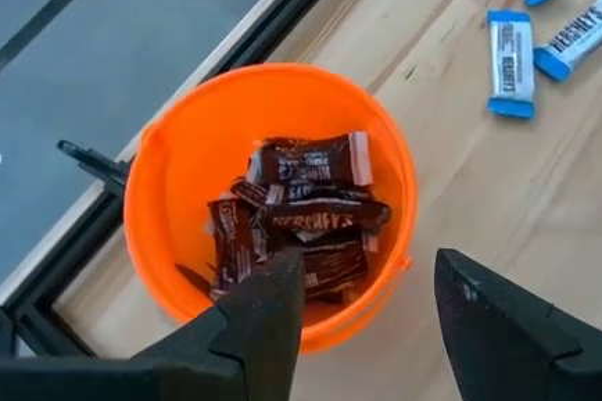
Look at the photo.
Query: Using only one horizontal arrow key, which one, right or left, walks a crosshair from the orange cup onto the candy bar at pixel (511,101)?
Result: right
Query: If the orange cup is handed over to where the candy bar sits, which way does it travel in the image, right or left?
Result: right
